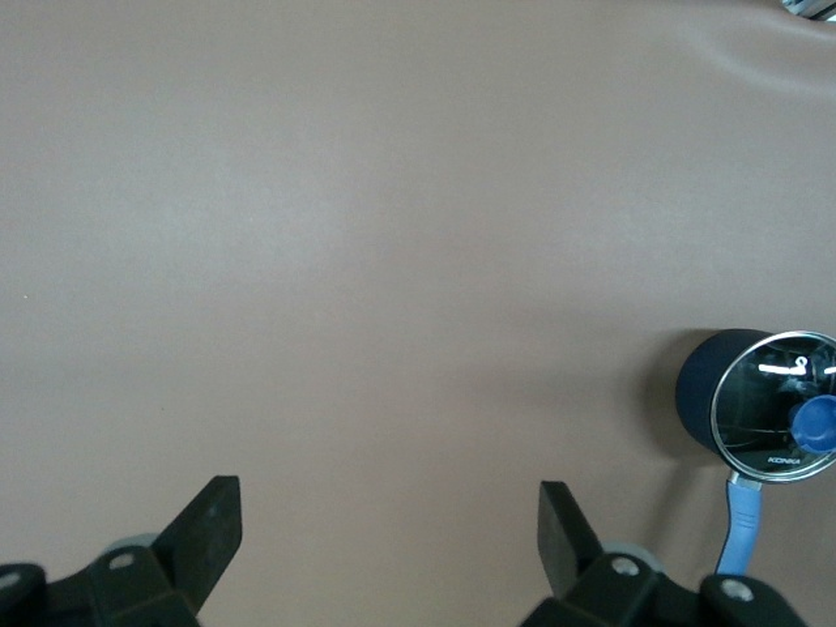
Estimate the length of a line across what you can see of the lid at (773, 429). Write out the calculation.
True span ≈ 16.4 cm
Edges: (773, 336), (773, 481)
Span in pixels = 481 - 336 = 145 px
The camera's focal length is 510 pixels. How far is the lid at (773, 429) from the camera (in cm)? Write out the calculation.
Depth = focal length × true span / span in pixels = 510 × 16.4 / 145 = 57.7 cm
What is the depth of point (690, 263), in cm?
61.2
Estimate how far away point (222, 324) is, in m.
0.606
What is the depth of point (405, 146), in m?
0.588
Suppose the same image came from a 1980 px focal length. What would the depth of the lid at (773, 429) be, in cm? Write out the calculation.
Depth = focal length × true span / span in pixels = 1980 × 16.4 / 145 = 223.9 cm
